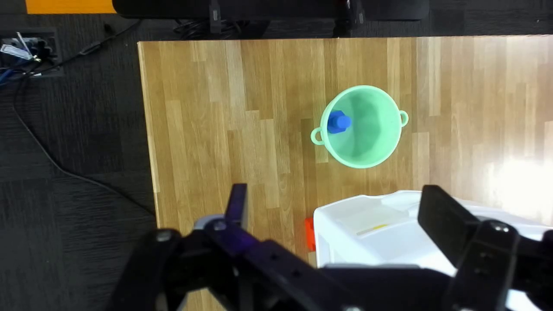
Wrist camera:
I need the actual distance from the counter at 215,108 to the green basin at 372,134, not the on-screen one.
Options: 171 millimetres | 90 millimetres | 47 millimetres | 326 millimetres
326 millimetres

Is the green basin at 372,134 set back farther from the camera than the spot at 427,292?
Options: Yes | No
Yes

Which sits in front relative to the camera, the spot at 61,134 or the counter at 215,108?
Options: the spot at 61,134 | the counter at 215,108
the counter at 215,108

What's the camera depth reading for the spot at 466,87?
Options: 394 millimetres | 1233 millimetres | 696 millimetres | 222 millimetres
696 millimetres

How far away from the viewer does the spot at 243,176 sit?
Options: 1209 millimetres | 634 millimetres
634 millimetres

